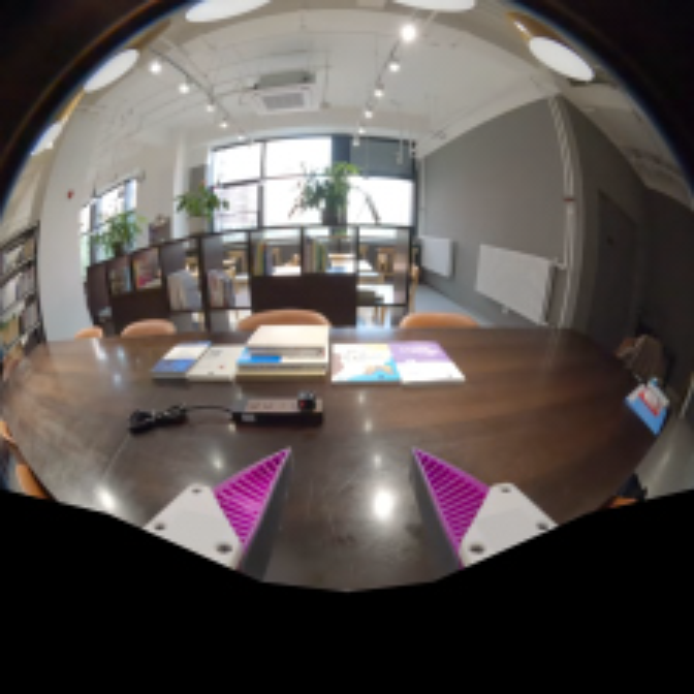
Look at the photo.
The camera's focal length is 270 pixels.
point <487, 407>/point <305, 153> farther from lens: Point <305, 153>
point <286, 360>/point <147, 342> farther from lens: Point <147, 342>
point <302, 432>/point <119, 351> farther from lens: Point <119, 351>
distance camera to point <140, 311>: 188 cm
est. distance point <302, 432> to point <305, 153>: 672 cm
